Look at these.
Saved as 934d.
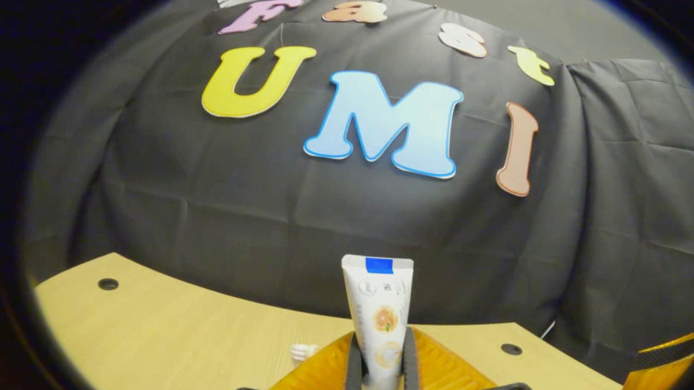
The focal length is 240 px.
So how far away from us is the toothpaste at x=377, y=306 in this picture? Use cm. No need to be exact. about 10 cm
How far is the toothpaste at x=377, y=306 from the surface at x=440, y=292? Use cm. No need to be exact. about 62 cm
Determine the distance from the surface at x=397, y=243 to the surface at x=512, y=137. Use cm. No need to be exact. about 57 cm
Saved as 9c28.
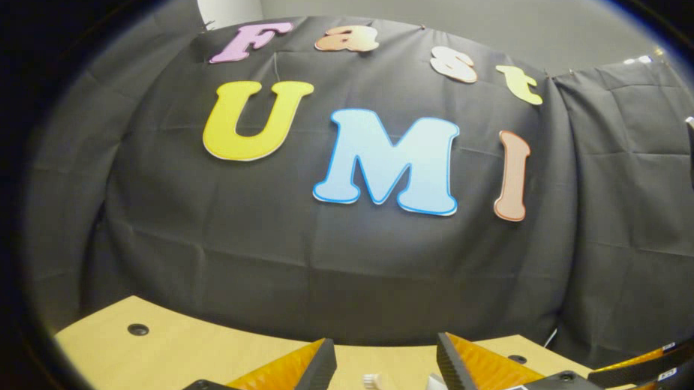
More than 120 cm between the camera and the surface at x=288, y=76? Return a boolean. false
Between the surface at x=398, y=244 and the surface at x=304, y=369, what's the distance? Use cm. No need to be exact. about 60 cm
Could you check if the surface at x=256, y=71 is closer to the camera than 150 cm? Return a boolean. true
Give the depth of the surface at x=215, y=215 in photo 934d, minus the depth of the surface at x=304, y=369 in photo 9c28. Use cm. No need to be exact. 52 cm
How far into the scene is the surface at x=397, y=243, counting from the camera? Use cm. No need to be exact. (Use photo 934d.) about 62 cm
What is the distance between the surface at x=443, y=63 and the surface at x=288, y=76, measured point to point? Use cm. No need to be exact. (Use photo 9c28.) about 65 cm
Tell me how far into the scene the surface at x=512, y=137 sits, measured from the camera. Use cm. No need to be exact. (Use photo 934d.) about 66 cm
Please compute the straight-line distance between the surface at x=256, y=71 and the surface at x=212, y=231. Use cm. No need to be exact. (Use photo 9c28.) about 68 cm
